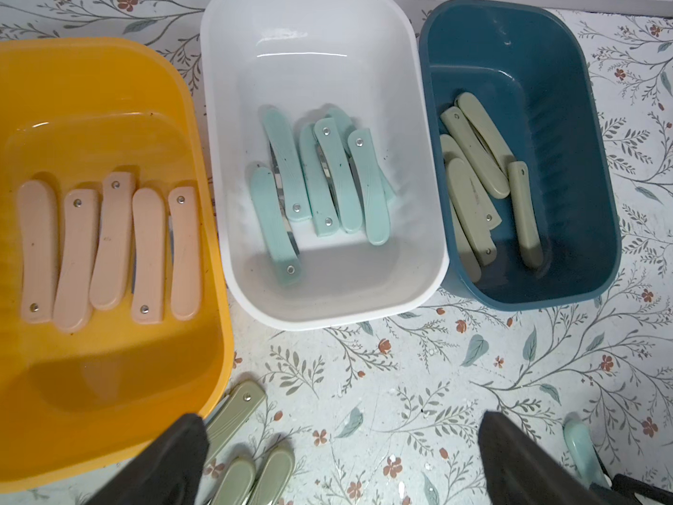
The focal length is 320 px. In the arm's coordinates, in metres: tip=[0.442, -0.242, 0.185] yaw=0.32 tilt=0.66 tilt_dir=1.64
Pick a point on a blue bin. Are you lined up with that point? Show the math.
Blue bin: at (497, 49)
Where the gripper would land if lowered straight down: (312, 352)
Error right in the image ≈ 0.178 m
Error up in the image ≈ 0.270 m
Image right, in the arm's axes = (cos(yaw), sin(yaw)) = (cos(0.32), sin(0.32)) = (0.949, 0.315)
Image up, in the arm's axes = (-sin(yaw), cos(yaw)) = (-0.315, 0.949)
Move = error right * image right + error up * image up = 0.178 * (0.949, 0.315) + 0.270 * (-0.315, 0.949) = (0.084, 0.312) m
New position = tip + move = (0.442, -0.242) + (0.084, 0.312) = (0.526, 0.070) m
Distance to move = sqrt(0.084^2 + 0.312^2) = 0.323 m
Lined up (within 0.02 m)? 0.323 >= 0.02, so no
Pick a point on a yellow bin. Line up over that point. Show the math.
Yellow bin: at (39, 405)
Where the gripper would land if lowered straight down: (312, 352)
Error right in the image ≈ -0.193 m
Error up in the image ≈ -0.028 m
Image right, in the arm's axes = (cos(yaw), sin(yaw)) = (cos(0.32), sin(0.32)) = (0.949, 0.315)
Image up, in the arm's axes = (-sin(yaw), cos(yaw)) = (-0.315, 0.949)
Move = error right * image right + error up * image up = -0.193 * (0.949, 0.315) + (-0.028) * (-0.315, 0.949) = (-0.174, -0.087) m
New position = tip + move = (0.442, -0.242) + (-0.174, -0.087) = (0.268, -0.329) m
Distance to move = sqrt((-0.174)^2 + (-0.087)^2) = 0.195 m
Already lined up (within 0.02 m)? 0.195 >= 0.02, so no
